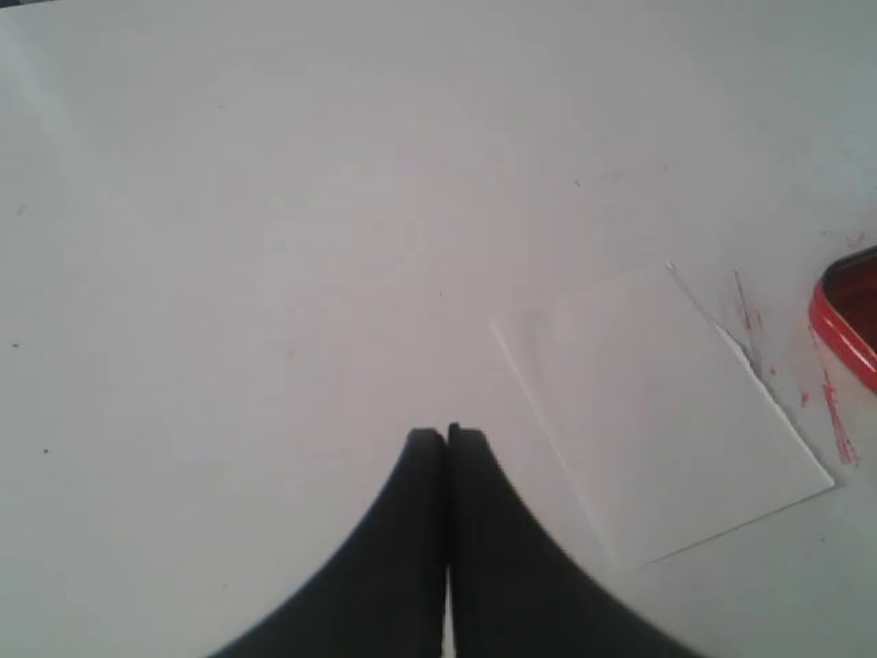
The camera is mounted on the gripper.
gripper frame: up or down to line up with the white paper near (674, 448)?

down

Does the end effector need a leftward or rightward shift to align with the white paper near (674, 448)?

right

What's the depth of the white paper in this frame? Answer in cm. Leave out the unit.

30.7

